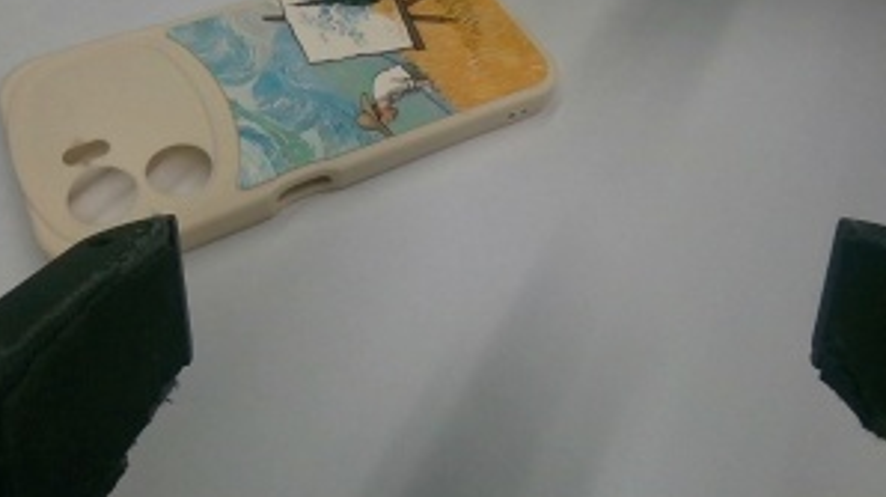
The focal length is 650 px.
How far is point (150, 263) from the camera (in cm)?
7.7
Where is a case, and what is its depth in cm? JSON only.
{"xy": [275, 90], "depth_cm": 20.8}
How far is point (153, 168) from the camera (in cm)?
19.5
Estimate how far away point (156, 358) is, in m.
0.078
